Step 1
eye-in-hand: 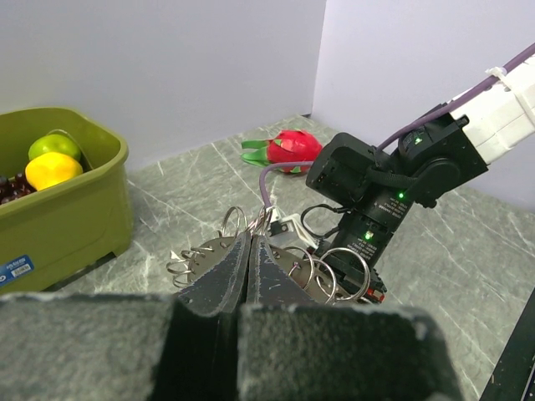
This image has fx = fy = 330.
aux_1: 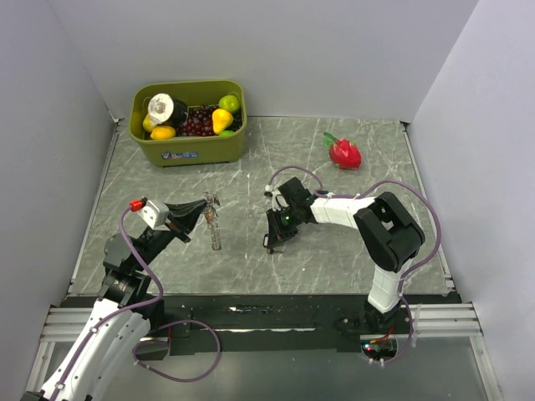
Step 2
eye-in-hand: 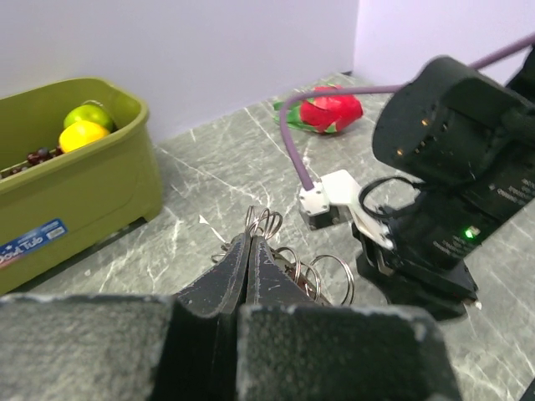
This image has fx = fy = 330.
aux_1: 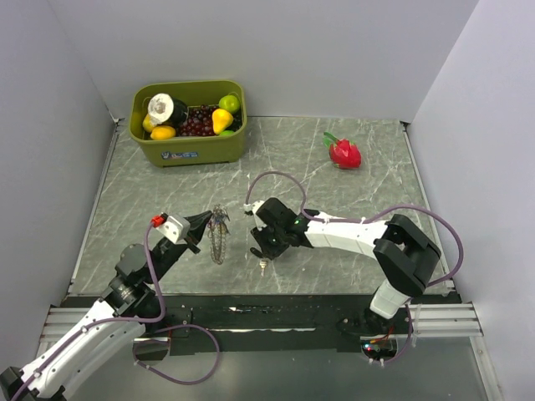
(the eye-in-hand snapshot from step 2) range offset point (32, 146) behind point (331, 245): 114 mm.
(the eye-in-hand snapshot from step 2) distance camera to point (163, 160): 660 mm.
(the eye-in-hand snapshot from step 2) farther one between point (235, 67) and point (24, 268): Point (235, 67).
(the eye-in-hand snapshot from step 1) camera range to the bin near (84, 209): 417 mm.
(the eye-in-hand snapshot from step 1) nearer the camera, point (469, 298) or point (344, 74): Point (469, 298).
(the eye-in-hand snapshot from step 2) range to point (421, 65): 783 mm.
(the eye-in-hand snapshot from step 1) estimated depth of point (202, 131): 808 mm.
